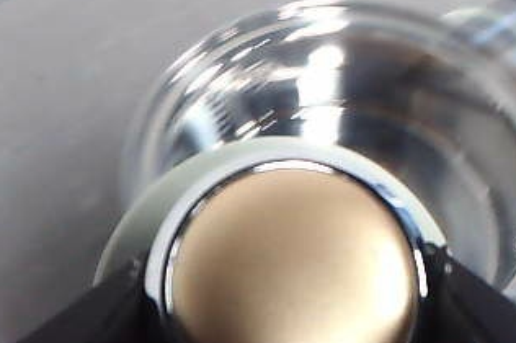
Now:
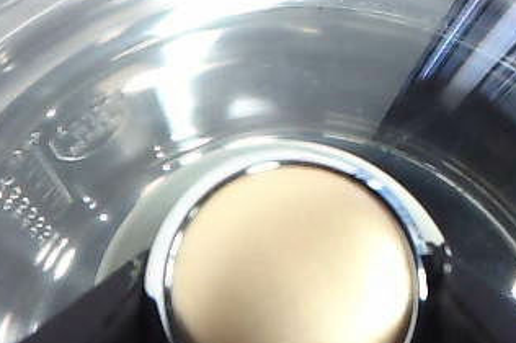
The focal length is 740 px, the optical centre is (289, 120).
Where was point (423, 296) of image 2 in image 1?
moved
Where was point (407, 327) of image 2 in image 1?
moved
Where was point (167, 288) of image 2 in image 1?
moved
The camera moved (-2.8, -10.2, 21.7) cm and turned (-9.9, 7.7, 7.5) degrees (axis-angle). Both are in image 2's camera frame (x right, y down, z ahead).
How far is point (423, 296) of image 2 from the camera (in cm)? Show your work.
Match in image 1: it moved, so can't triangulate
Depth ~ 11.4 cm
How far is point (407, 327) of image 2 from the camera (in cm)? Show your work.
Match in image 1: it moved, so can't triangulate
Depth ~ 10.7 cm
